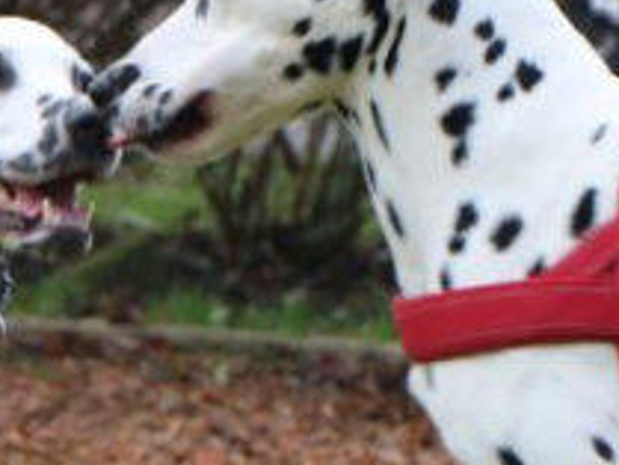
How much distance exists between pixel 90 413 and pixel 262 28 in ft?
17.3

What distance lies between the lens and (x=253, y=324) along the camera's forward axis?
36.4ft

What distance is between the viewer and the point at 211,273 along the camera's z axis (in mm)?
11542

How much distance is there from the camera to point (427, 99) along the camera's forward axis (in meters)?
4.63

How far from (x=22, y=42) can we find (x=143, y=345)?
216 inches

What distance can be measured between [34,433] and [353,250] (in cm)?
216

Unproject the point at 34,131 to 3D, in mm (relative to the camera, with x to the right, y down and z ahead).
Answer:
(-393, -144, 5081)

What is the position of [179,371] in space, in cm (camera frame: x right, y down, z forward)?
(-38, 41, 1038)

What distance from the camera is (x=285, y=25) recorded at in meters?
4.59

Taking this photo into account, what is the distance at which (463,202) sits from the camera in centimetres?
461

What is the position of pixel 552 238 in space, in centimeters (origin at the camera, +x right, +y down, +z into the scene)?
(31, 1, 453)

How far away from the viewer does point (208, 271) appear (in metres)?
11.6

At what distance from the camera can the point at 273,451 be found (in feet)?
30.9

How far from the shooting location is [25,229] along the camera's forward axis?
5064 millimetres

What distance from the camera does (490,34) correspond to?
15.1 feet
